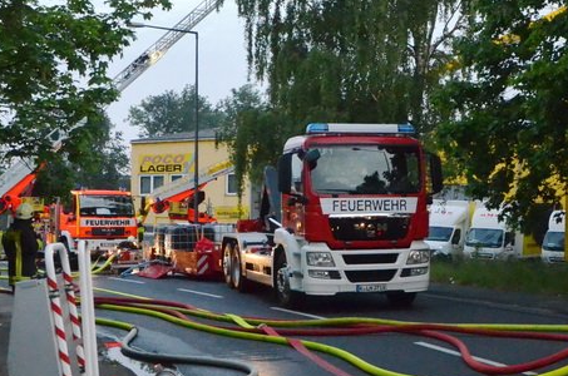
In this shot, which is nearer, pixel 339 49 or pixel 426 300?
pixel 426 300

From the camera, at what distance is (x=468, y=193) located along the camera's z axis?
837 inches

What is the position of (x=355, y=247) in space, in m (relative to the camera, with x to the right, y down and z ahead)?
(1.17, 0.98, 18.57)

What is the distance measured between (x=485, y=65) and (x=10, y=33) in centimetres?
904

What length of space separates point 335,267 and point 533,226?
16.6ft

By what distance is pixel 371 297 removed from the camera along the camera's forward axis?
72.5 feet

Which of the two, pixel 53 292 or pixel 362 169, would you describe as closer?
pixel 53 292

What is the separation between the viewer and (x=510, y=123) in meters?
19.7

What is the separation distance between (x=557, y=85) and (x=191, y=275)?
516 inches

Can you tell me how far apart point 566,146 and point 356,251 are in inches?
155

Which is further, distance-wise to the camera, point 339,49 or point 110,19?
point 339,49

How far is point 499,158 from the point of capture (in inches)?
802

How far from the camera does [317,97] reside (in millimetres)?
33182

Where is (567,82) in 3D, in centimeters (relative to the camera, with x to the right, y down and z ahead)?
(440, -165, 1753)

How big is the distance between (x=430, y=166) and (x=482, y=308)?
2591mm

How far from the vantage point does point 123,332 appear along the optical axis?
15.9m

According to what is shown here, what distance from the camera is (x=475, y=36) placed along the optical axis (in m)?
20.5

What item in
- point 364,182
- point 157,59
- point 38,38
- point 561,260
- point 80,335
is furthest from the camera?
point 157,59

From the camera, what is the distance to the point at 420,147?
19.6 meters

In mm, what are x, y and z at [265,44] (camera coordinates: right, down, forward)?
(-552, -4357, 35144)

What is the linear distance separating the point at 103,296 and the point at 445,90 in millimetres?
7252

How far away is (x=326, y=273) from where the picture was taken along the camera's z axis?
60.8 feet

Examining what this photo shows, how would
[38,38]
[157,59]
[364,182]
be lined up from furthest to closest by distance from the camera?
[157,59]
[364,182]
[38,38]
